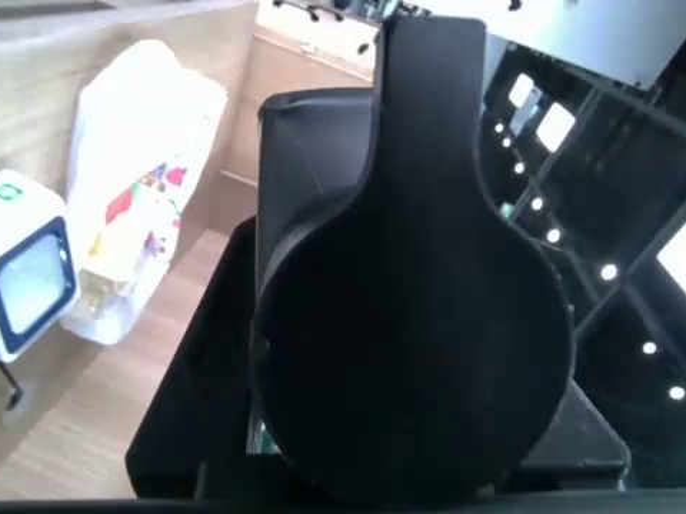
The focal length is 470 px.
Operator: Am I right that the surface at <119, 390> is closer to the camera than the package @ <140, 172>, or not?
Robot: no
